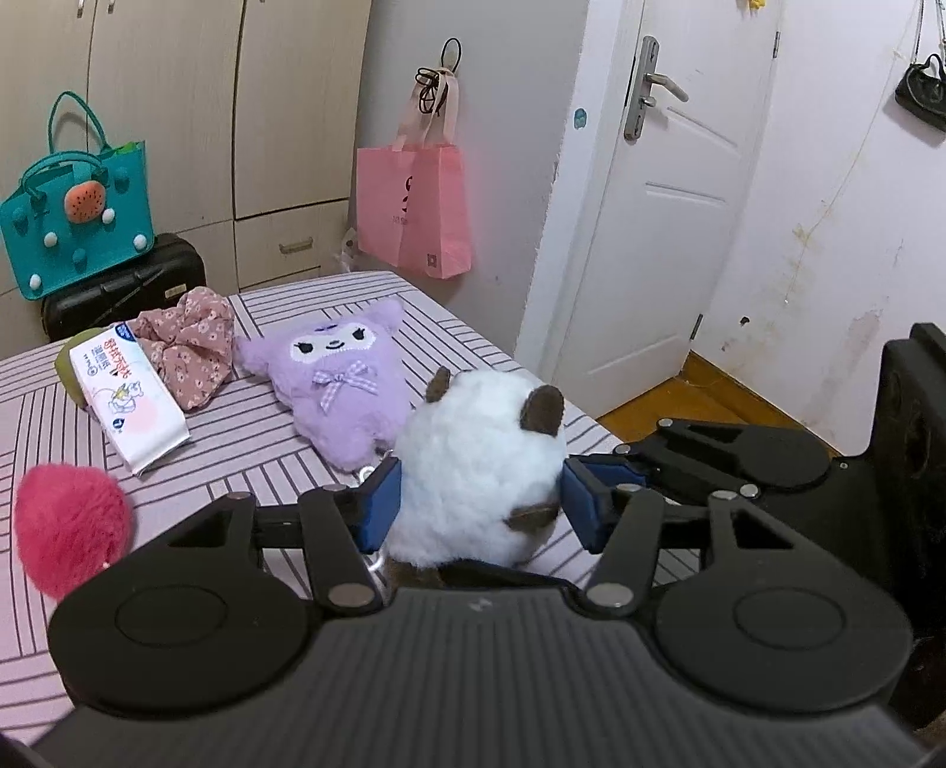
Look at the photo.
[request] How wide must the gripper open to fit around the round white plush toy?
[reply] The round white plush toy measures 52mm across.
